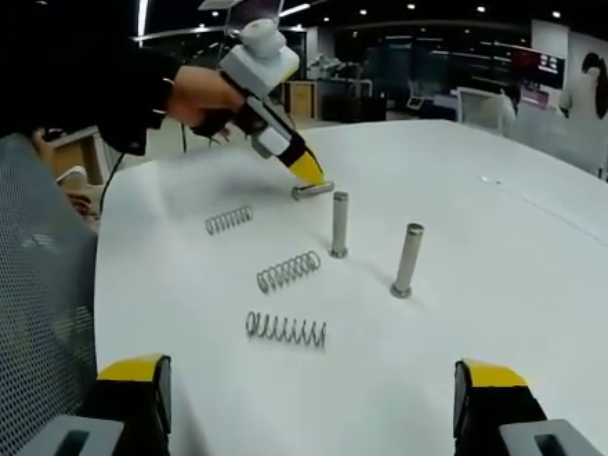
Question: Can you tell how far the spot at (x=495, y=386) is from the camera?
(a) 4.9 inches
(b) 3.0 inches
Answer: (b) 3.0 inches

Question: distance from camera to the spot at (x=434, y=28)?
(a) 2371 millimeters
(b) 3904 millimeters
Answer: (b) 3904 millimeters

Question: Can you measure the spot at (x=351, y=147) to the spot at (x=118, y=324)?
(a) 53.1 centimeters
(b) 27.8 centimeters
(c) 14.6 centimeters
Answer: (a) 53.1 centimeters

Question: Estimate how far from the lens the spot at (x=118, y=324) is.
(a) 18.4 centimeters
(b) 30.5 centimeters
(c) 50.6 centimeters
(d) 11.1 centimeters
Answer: (a) 18.4 centimeters

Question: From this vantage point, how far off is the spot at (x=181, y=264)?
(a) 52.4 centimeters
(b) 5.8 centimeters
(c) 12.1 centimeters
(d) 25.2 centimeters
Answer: (d) 25.2 centimeters

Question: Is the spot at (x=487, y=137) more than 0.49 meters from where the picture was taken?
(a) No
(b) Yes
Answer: (b) Yes

